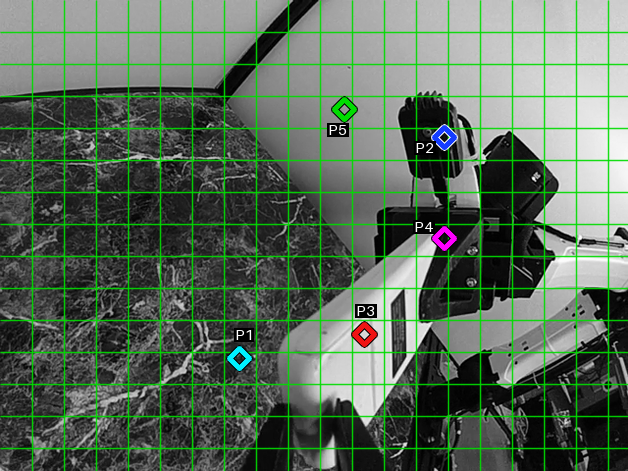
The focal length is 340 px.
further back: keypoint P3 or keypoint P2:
keypoint P2
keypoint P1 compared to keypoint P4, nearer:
keypoint P4
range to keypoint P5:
66cm
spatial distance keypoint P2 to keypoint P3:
14cm
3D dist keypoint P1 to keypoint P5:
52cm
